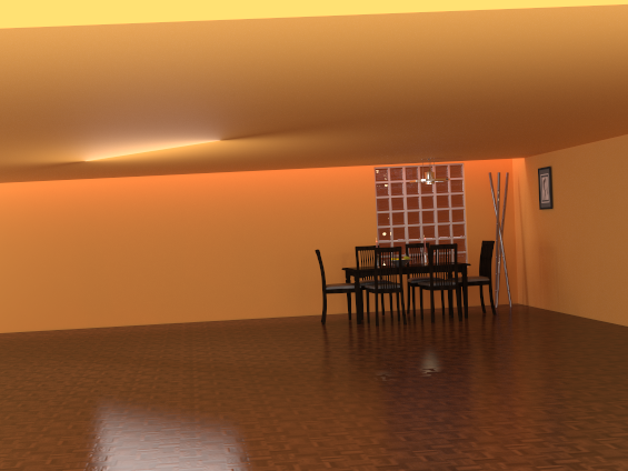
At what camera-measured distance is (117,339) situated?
32.6ft

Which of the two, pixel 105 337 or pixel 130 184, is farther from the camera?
pixel 130 184

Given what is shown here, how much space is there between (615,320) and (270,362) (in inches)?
140

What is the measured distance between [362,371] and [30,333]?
17.6 ft

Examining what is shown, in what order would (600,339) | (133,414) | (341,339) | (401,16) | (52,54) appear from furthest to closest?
(341,339)
(600,339)
(133,414)
(52,54)
(401,16)

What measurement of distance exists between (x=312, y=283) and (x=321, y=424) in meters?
6.56

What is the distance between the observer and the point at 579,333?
8669mm

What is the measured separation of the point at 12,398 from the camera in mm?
6435

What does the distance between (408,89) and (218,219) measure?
665 centimetres

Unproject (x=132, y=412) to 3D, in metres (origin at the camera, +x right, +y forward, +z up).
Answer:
(-1.07, 5.72, -1.04)

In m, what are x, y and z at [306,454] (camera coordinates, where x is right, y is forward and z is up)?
(-0.04, 4.47, -1.00)

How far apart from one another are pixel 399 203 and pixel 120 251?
11.0 ft

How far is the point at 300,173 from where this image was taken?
38.3ft

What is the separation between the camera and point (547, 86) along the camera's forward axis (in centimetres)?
531

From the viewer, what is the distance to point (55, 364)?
8099 mm

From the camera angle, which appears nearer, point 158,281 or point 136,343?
point 136,343

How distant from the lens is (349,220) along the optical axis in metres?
11.7

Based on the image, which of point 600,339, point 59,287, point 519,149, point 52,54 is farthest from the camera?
point 59,287

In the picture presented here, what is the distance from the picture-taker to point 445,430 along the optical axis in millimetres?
4884

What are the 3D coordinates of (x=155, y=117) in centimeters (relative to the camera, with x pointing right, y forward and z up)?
(-91, 564, 68)

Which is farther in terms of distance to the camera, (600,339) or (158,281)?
(158,281)

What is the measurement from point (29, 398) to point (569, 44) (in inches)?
164

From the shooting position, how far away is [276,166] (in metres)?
10.5
